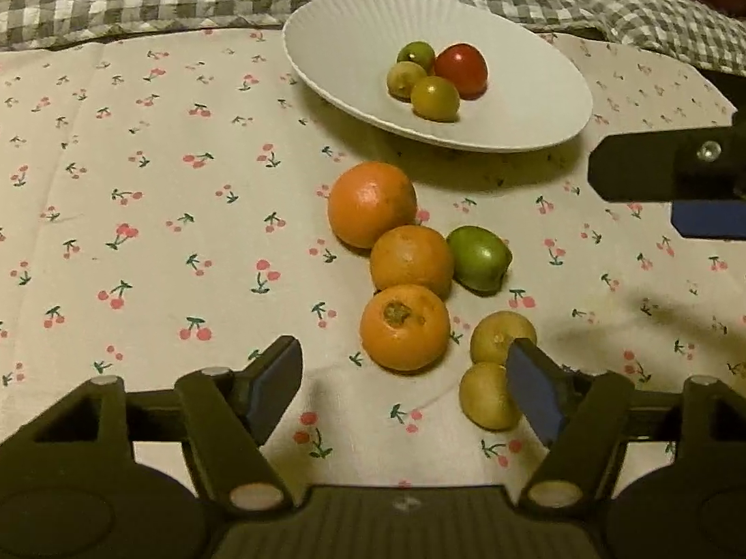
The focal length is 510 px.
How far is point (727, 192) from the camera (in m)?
0.105
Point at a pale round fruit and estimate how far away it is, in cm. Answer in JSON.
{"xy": [485, 401], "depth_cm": 17.8}
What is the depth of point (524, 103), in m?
0.339
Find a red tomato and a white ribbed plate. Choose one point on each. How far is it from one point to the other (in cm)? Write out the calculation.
Red tomato: at (459, 63), depth: about 33.5 cm
White ribbed plate: at (341, 41), depth: about 34.3 cm
Difference across the image: about 8.4 cm
Depth difference = 34.3 - 33.5 = 0.8 cm
Total distance = sqrt(difference across the image^2 + depth difference^2) = sqrt(8.4^2 + 0.8^2) = 8.4 cm
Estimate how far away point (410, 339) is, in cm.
18.6
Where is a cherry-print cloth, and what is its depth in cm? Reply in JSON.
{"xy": [76, 214], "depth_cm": 22.0}
